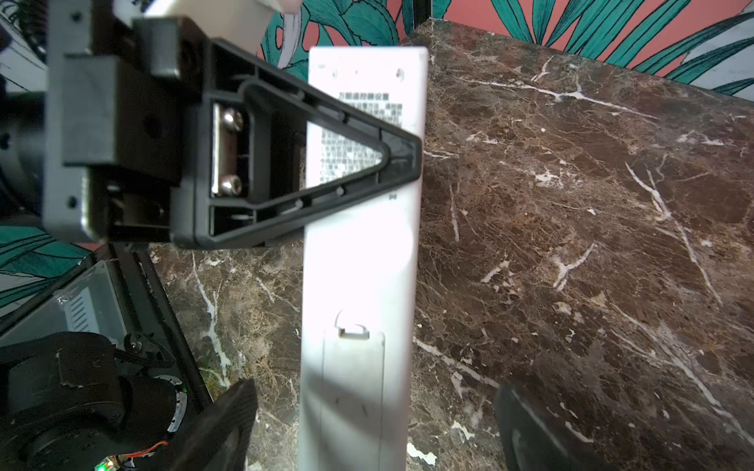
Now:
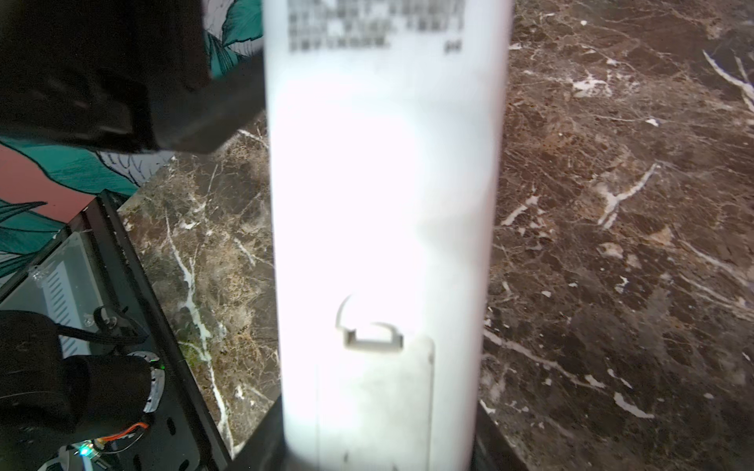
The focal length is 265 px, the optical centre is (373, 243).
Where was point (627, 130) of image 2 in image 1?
[574, 215]
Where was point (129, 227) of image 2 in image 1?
[155, 260]
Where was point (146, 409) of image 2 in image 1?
[170, 428]
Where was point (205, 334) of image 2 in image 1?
[225, 362]
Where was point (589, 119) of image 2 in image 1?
[547, 204]
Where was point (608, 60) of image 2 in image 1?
[560, 161]
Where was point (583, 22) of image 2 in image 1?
[543, 130]
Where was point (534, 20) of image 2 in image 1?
[507, 123]
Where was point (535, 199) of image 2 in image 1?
[507, 263]
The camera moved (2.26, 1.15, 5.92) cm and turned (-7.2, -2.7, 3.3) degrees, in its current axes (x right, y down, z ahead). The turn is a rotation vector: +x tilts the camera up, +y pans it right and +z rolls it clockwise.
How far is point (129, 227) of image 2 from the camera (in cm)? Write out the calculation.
Match in image 1: (155, 260)
Lens distortion: small
With the camera's turn undone = (155, 260) rotated by (7.2, 2.7, -3.3) degrees = (176, 238)
Disparity in x = 176 - 129 = 47 px
Pixels from centre = 176 - 373 = -197 px
Depth = (focal length × move right - pixels from centre × move ahead) / disparity = (265 × 2.26 - (-197) × 5.92) / 47 = (598.9 - (-1166.24)) / 47 = 1765.14 / 47 = 37.6 cm
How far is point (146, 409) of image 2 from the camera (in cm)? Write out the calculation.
Match in image 1: (170, 428)
Lens distortion: small, but non-square pixels can throw off triangulation
Estimated depth ≈ 24.3 cm
